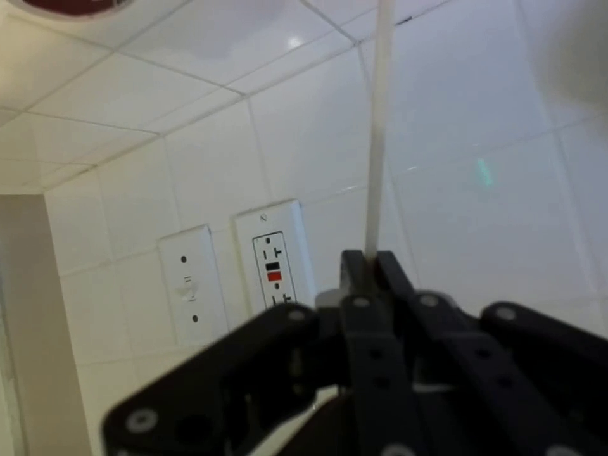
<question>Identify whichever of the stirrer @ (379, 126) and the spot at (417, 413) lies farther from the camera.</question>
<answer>stirrer @ (379, 126)</answer>
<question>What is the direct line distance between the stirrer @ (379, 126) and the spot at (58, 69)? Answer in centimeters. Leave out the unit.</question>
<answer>24.7</answer>
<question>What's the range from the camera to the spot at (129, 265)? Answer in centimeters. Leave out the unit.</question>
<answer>51.5</answer>
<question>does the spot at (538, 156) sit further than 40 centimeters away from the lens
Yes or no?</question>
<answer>no</answer>
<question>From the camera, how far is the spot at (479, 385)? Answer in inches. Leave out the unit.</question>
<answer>3.5</answer>
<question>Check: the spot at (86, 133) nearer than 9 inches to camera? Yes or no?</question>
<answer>no</answer>
